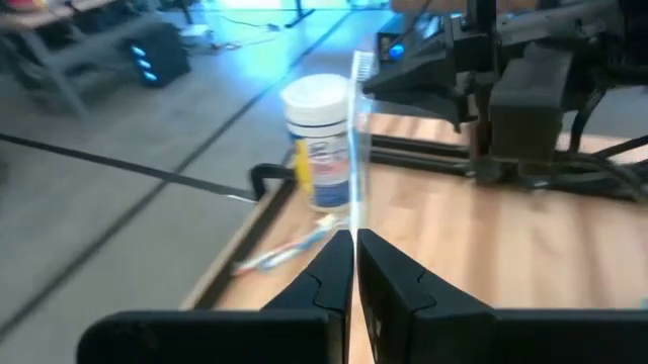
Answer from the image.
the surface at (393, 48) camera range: 226.7 cm
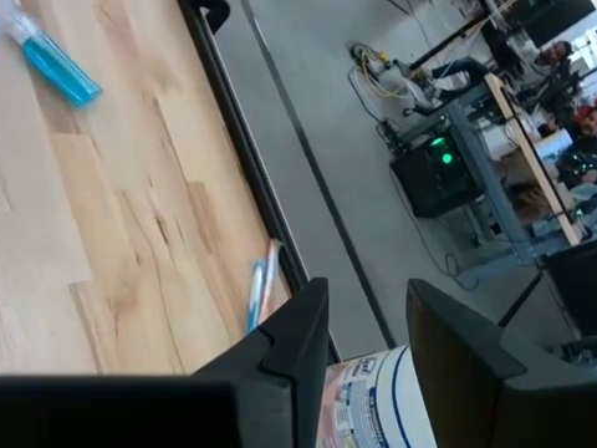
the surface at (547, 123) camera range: 293.8 cm
